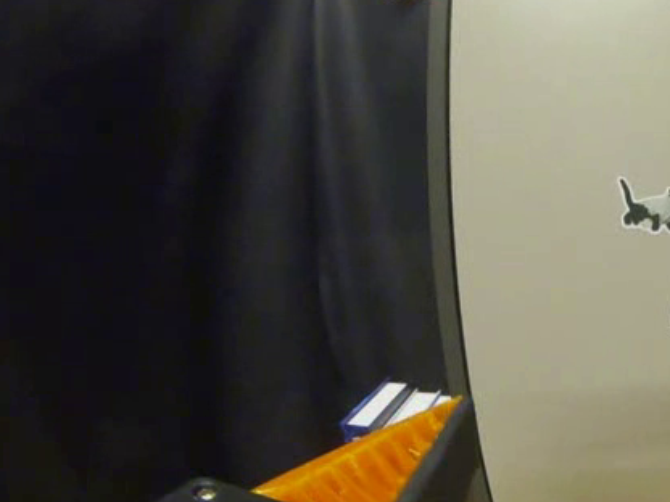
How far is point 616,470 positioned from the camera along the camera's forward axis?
35.4 centimetres

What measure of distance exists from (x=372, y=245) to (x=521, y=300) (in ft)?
1.727

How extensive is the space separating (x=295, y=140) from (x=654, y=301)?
66.4 centimetres

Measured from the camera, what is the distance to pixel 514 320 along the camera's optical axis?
14.15 inches

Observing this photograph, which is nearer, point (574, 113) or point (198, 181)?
point (574, 113)

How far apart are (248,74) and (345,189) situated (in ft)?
0.889

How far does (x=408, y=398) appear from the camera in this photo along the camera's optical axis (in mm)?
638

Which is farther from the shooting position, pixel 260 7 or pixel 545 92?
pixel 260 7

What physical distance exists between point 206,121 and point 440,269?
45.4cm

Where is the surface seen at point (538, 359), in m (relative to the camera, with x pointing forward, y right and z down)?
(0.358, 0.145, 0.095)

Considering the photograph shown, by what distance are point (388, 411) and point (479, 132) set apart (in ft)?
1.312

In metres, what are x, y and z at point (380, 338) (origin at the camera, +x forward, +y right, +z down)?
(0.902, 0.073, 0.172)

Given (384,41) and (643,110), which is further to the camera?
(384,41)

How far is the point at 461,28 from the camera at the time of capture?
13.33 inches

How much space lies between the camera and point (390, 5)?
2.616 ft

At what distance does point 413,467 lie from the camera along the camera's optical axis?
4.69 inches

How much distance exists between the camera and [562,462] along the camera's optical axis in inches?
14.64

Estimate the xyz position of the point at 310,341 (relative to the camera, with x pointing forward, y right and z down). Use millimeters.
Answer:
(859, -51, 167)

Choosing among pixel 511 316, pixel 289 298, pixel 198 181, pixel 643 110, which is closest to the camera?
pixel 643 110

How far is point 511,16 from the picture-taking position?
320 mm

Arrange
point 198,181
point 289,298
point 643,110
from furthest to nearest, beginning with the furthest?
point 289,298
point 198,181
point 643,110

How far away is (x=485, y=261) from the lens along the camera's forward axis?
0.359 meters

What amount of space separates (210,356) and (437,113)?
50.5 cm
